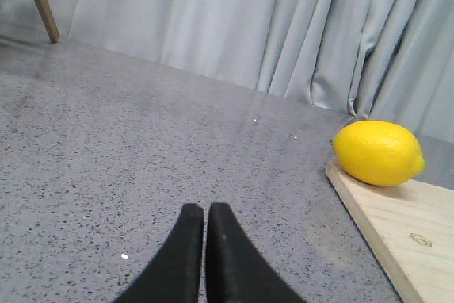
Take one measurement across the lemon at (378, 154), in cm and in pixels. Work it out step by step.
Real span ≈ 6.5 cm
Edge pixels: (378, 120), (378, 185)
Span in pixels = 185 - 120 = 65 px
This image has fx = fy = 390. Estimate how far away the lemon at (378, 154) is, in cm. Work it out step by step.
Distance from the camera = focal length · real span / span in pixels = 390 · 6.5 / 65 = 39.0 cm
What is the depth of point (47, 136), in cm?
36.5
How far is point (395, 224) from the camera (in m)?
0.341
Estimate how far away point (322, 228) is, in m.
0.339
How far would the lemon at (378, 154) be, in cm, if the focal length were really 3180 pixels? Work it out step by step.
Distance from the camera = focal length · real span / span in pixels = 3180 · 6.5 / 65 = 318.0 cm
